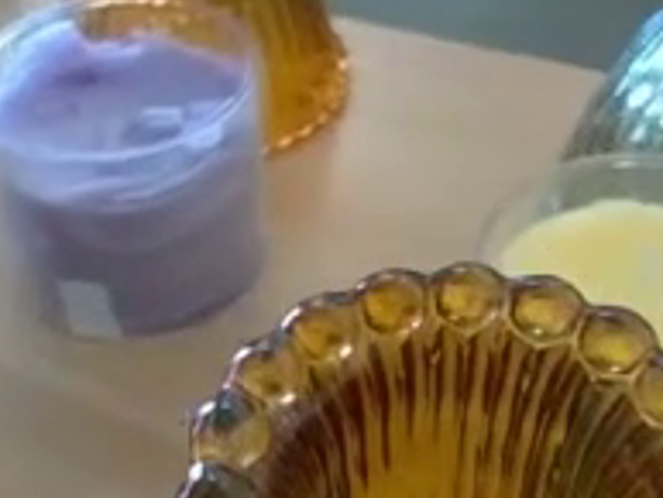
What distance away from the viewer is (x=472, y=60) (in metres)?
0.271

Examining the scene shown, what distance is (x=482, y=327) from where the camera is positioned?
0.279 feet

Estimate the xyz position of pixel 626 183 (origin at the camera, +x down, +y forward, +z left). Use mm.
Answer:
(-11, 193, -51)

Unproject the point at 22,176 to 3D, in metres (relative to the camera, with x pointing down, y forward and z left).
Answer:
(-0.012, 0.187, 0.051)

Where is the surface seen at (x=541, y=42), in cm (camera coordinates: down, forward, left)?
(-38.6, 212.9, -39.7)

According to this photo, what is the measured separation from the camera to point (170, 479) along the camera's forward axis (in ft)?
0.586

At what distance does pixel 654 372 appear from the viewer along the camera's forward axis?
83mm

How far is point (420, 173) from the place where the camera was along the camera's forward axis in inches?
9.36

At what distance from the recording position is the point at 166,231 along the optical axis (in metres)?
0.191

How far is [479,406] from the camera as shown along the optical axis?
0.089 metres

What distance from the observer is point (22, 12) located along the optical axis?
292 millimetres

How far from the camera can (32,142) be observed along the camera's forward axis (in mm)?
195

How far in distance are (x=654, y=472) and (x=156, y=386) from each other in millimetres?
126
